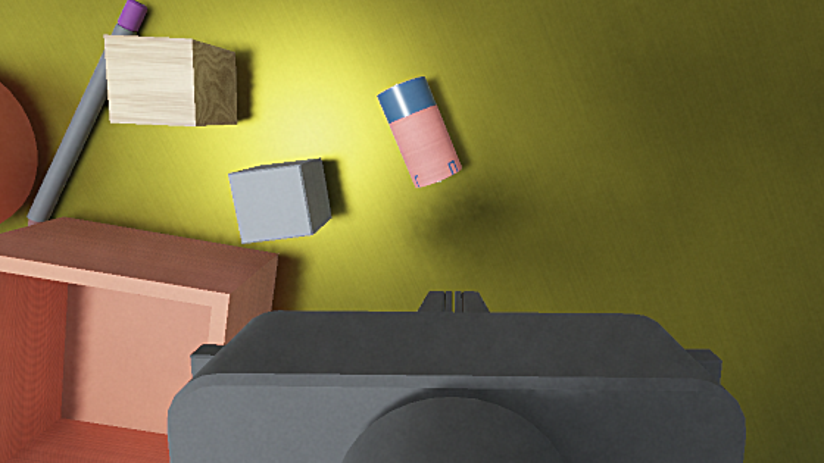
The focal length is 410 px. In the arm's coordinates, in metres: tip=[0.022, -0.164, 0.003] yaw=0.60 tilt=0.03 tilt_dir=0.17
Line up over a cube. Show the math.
Cube: pixel (280, 200)
Going straight down, the gripper lands at: (450, 237)
Error right in the picture ≈ -0.080 m
Error up in the picture ≈ 0.028 m
Picture right, in the arm's axes = (cos(yaw), sin(yaw)) = (cos(0.60), sin(0.60)) = (0.825, 0.565)
Picture up, in the arm's axes = (-sin(yaw), cos(yaw)) = (-0.565, 0.825)
Move = error right × picture right + error up × picture up = -0.080 × (0.825, 0.565) + 0.028 × (-0.565, 0.825) = (-0.082, -0.022) m
New position = tip + move = (0.022, -0.164) + (-0.082, -0.022) = (-0.060, -0.186) m
Length of the move = √((-0.082)² + (-0.022)²) = 0.085 m
Lined up already (within 0.02 m)? 0.085 ≥ 0.02, so no
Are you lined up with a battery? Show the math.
Battery: pixel (420, 131)
Going straight down, the gripper lands at: (450, 237)
Error right in the picture ≈ -0.015 m
Error up in the picture ≈ 0.060 m
Picture right, in the arm's axes = (cos(yaw), sin(yaw)) = (cos(0.60), sin(0.60)) = (0.825, 0.565)
Picture up, in the arm's axes = (-sin(yaw), cos(yaw)) = (-0.565, 0.825)
Move = error right × picture right + error up × picture up = -0.015 × (0.825, 0.565) + 0.060 × (-0.565, 0.825) = (-0.046, 0.041) m
New position = tip + move = (0.022, -0.164) + (-0.046, 0.041) = (-0.024, -0.123) m
Length of the move = √((-0.046)² + 0.041²) = 0.062 m
Lined up (within 0.02 m)? 0.062 ≥ 0.02, so no
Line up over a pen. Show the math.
Pen: pixel (81, 122)
Going straight down, the gripper lands at: (450, 237)
Error right in the picture ≈ -0.190 m
Error up in the picture ≈ 0.063 m
Picture right, in the arm's axes = (cos(yaw), sin(yaw)) = (cos(0.60), sin(0.60)) = (0.825, 0.565)
Picture up, in the arm's axes = (-sin(yaw), cos(yaw)) = (-0.565, 0.825)
Move = error right × picture right + error up × picture up = -0.190 × (0.825, 0.565) + 0.063 × (-0.565, 0.825) = (-0.192, -0.055) m
New position = tip + move = (0.022, -0.164) + (-0.192, -0.055) = (-0.170, -0.219) m
Length of the move = √((-0.192)² + (-0.055)²) = 0.200 m
Lined up already (within 0.02 m)? 0.200 ≥ 0.02, so no
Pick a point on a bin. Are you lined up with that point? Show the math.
Bin: pixel (96, 363)
Going straight down, the gripper lands at: (450, 237)
Error right in the picture ≈ -0.203 m
Error up in the picture ≈ -0.075 m
Picture right, in the arm's axes = (cos(yaw), sin(yaw)) = (cos(0.60), sin(0.60)) = (0.825, 0.565)
Picture up, in the arm's axes = (-sin(yaw), cos(yaw)) = (-0.565, 0.825)
Move = error right × picture right + error up × picture up = -0.203 × (0.825, 0.565) + (-0.075) × (-0.565, 0.825) = (-0.125, -0.177) m
New position = tip + move = (0.022, -0.164) + (-0.125, -0.177) = (-0.103, -0.341) m
Length of the move = √((-0.125)² + (-0.177)²) = 0.217 m
Lined up (within 0.02 m)? 0.217 ≥ 0.02, so no
